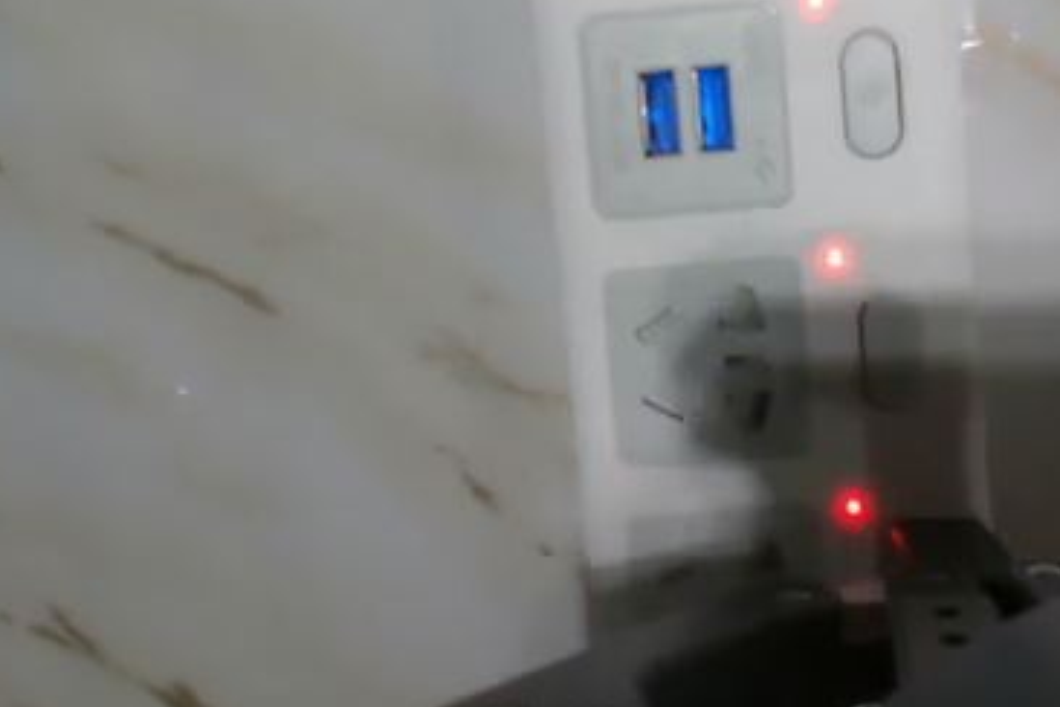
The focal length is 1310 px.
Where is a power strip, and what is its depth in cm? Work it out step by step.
Position in the image: (754, 18)
Edge pixels: (564, 260), (964, 224)
Size in the image = √((964 − 564)² + (260 − 224)²) = 402 px
Physical size ≈ 6.7 cm
Distance from the camera = focal length × physical size ÷ size in the image = 1310 × 6.7 ÷ 402 = 21.8 cm
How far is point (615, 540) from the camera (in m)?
0.225
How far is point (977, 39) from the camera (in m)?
0.240
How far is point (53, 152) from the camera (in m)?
0.256
